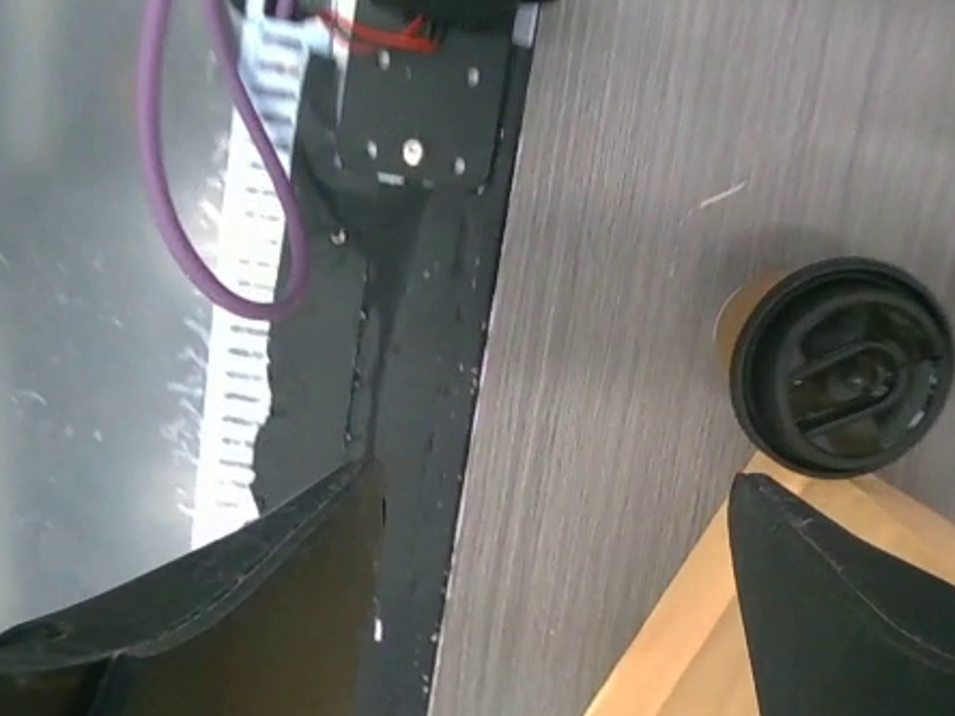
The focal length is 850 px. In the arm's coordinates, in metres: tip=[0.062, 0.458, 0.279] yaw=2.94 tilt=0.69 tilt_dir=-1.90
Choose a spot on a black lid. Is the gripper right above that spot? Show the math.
Black lid: pixel (839, 379)
Going straight down, the gripper lands at: (506, 312)
Offset right in the image ~ 0.124 m
Offset up in the image ~ -0.014 m
Image right, in the arm's axes = (cos(yaw), sin(yaw)) = (cos(2.94), sin(2.94)) = (-0.980, 0.200)
Image up, in the arm's axes = (-sin(yaw), cos(yaw)) = (-0.200, -0.980)
Move = offset right * image right + offset up * image up = 0.124 * (-0.980, 0.200) + (-0.014) * (-0.200, -0.980) = (-0.119, 0.039) m
Goal = tip + move = (0.062, 0.458) + (-0.119, 0.039) = (-0.057, 0.497) m
Length of the move = sqrt((-0.119)**2 + 0.039**2) = 0.125 m
Lined up (within 0.02 m)? 0.125 >= 0.02, so no
